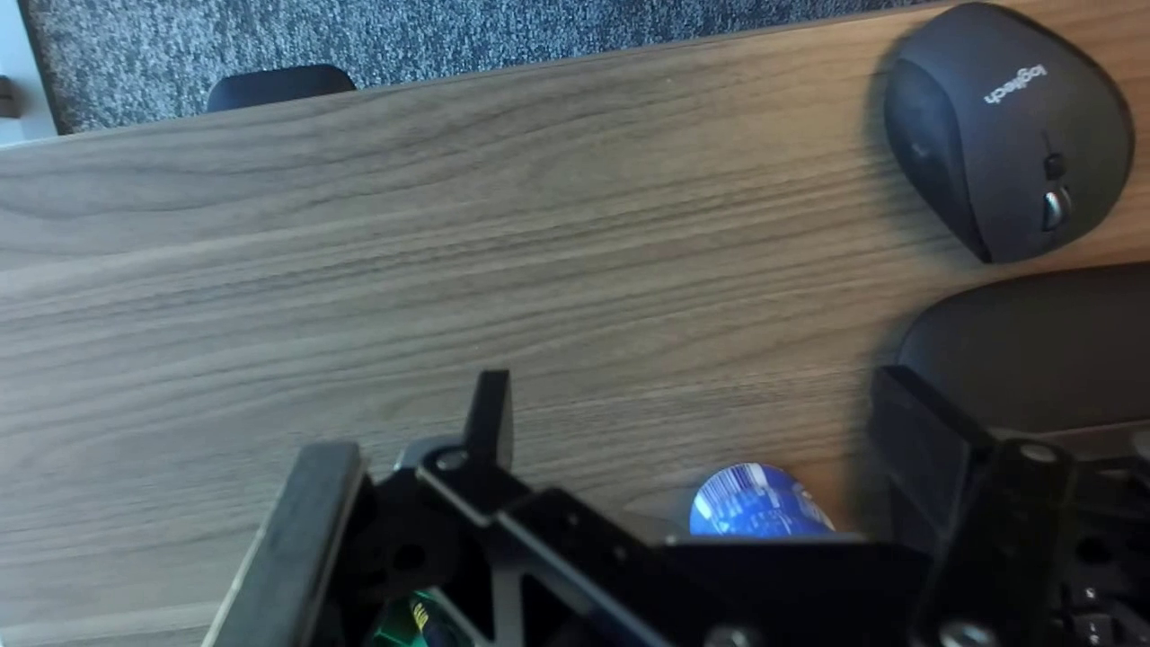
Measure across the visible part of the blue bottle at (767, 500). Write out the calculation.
Real size ≈ 5.1 cm
Endpoints: (693, 500), (813, 500)
Apparent size = 813 - 693 = 120 px
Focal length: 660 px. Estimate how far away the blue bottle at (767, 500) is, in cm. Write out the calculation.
Depth = focal length · real size / apparent size = 660 · 5.1 / 120 = 28.0 cm
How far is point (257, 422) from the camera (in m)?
0.300
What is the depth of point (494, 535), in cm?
9.4
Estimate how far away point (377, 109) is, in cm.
26.8
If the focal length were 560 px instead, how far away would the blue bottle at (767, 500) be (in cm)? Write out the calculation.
Depth = focal length · real size / apparent size = 560 · 5.1 / 120 = 23.8 cm
